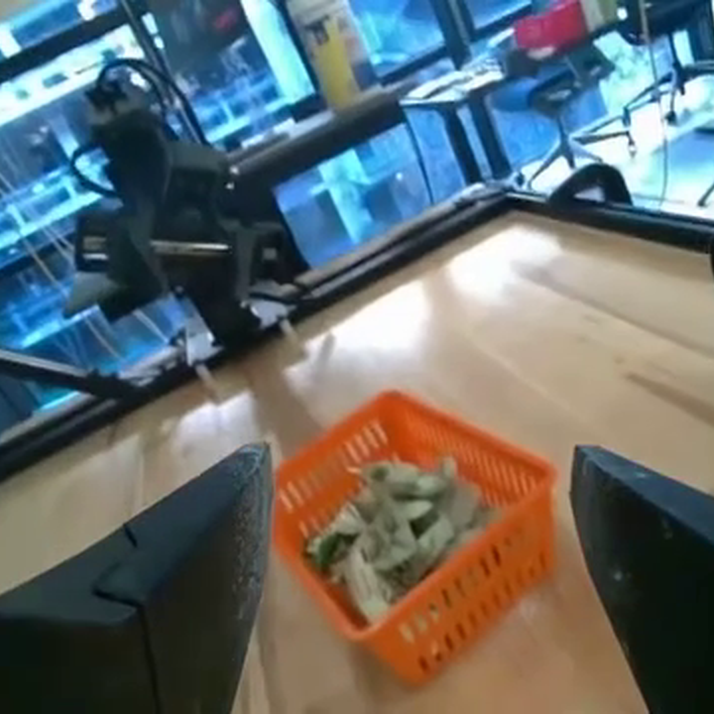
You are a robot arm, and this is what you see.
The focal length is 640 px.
fingertip-to-basket near (445,613) lateral offset = 22 millimetres to the right
the basket near (445,613) approach depth from the jaw tips = 116 millimetres
gripper-frame up/down to the basket near (445,613) = 137 millimetres down
